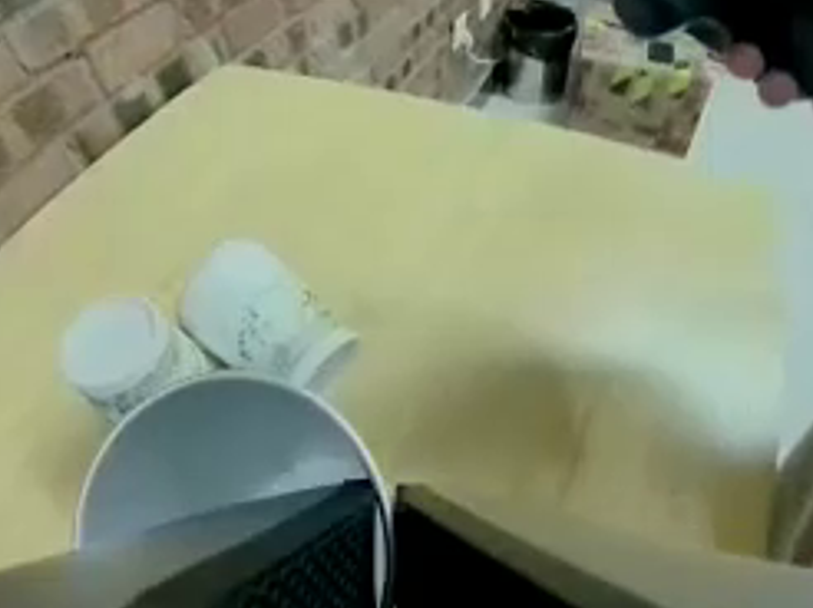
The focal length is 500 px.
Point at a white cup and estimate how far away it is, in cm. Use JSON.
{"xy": [249, 308], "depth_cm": 25.5}
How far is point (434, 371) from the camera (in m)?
0.290
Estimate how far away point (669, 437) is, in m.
0.244
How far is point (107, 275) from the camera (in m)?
0.368
